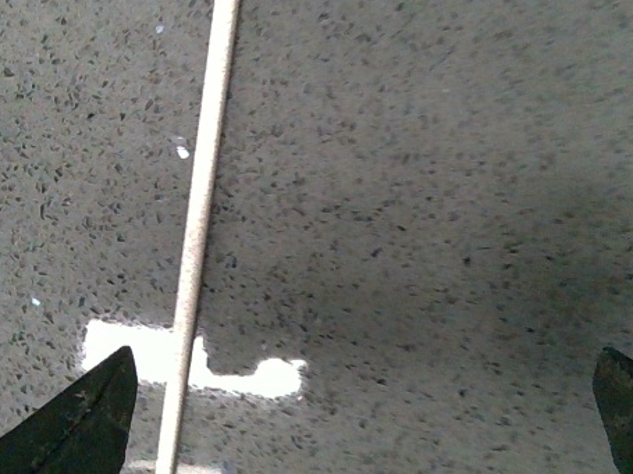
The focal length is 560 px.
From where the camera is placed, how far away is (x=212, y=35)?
169 mm

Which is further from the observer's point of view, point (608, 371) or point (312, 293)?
point (312, 293)

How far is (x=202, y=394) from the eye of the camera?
0.18 metres

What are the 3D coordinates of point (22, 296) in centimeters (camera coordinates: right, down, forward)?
(-9.6, 2.0, 17.9)

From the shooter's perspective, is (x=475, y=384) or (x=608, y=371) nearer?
(x=608, y=371)

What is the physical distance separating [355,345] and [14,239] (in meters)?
0.12

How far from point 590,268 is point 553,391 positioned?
4.0 centimetres

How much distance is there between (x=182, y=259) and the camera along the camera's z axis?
17.3 cm

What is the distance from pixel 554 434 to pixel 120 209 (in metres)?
0.15

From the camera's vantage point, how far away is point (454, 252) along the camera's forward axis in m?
0.17

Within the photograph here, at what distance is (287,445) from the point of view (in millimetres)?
178

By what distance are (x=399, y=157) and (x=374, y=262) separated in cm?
3.3

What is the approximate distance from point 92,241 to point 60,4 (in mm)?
76

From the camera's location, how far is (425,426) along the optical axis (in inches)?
6.95

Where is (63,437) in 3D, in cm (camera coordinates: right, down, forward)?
(-3.4, 2.7, 7.4)

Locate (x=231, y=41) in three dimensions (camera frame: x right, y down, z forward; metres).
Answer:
(-0.026, -0.061, 0.170)

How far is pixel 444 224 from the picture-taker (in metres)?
0.17

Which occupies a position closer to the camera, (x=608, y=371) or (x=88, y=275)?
(x=608, y=371)

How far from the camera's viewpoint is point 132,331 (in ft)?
0.58

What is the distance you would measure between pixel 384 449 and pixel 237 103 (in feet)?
0.39

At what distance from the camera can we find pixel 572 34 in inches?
6.67
